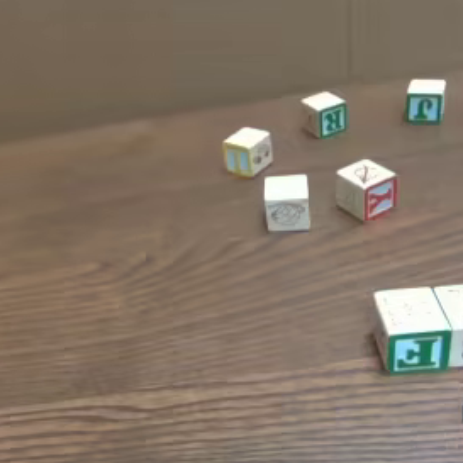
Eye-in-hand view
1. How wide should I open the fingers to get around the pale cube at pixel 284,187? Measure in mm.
29 millimetres
